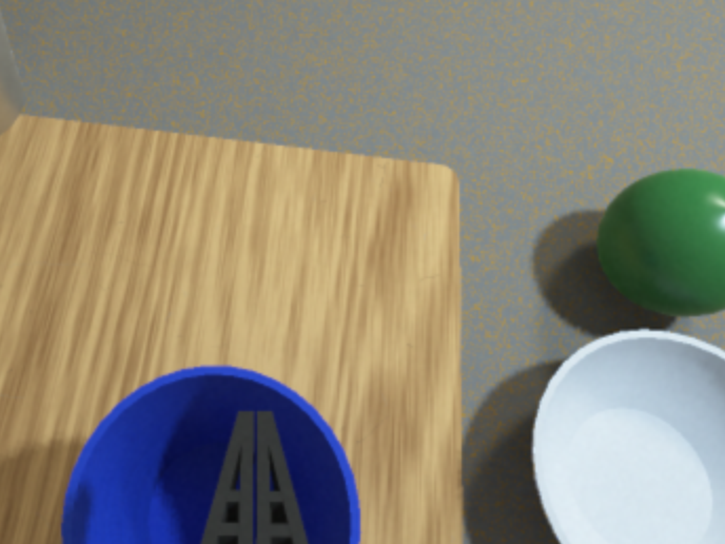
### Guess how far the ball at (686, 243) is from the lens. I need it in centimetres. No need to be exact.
29 cm.

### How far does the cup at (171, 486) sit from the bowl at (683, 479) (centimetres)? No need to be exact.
22 cm.

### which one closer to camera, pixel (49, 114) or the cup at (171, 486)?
The cup at (171, 486).

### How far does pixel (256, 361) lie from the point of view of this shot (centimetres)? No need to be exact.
29 cm.

